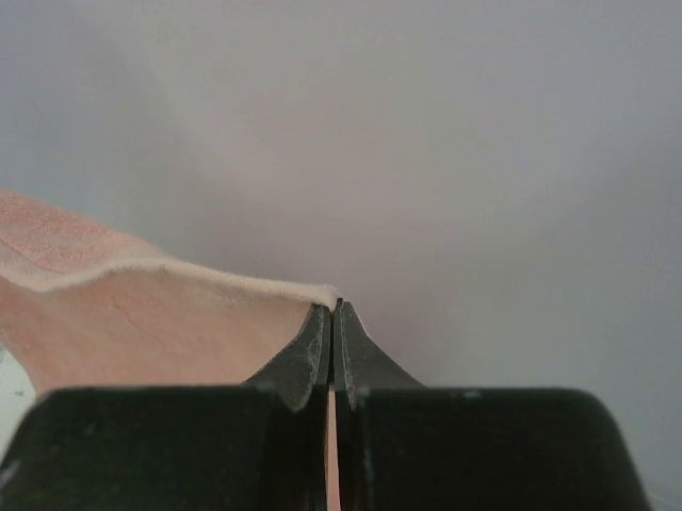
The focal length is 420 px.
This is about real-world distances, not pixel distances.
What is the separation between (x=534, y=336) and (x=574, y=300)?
0.052 m

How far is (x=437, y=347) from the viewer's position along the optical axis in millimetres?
386

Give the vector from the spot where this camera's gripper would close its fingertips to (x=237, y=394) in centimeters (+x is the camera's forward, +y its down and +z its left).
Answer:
(-11.4, -0.9, 0.7)

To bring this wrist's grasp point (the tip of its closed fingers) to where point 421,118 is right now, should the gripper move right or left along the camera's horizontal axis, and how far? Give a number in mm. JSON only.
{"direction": "right", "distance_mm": 51}

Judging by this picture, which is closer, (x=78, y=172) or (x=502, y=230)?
(x=502, y=230)

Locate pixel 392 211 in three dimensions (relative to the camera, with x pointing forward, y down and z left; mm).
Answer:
(302, -33, -39)

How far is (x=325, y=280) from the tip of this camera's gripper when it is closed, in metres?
0.245

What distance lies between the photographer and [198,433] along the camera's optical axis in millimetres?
32

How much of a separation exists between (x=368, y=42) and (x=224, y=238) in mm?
254

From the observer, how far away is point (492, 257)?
29.0 cm

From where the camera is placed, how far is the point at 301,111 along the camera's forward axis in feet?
0.915

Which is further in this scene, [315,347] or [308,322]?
[308,322]

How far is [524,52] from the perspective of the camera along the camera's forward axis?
0.656 ft

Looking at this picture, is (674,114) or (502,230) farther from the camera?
(502,230)

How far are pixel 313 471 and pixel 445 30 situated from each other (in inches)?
8.50

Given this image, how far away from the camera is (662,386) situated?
0.300 metres

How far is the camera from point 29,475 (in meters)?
0.031

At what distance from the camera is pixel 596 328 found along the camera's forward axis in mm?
291

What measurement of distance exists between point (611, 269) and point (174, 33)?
325mm

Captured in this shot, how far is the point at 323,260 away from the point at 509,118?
0.659 ft

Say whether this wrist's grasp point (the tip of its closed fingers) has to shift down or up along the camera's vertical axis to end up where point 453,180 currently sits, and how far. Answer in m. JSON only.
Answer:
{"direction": "up", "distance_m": 0.069}

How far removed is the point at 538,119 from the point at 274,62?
6.34 inches

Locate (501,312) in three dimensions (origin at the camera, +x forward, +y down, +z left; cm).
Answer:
(32.1, 4.3, -12.6)

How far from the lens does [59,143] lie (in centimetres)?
43.9

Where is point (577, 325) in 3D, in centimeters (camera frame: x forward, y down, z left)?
(29.7, 5.0, -17.1)

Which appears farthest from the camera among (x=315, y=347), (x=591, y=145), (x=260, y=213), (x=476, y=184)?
(x=260, y=213)

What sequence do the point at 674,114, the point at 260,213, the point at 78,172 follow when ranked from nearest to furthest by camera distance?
the point at 674,114
the point at 260,213
the point at 78,172
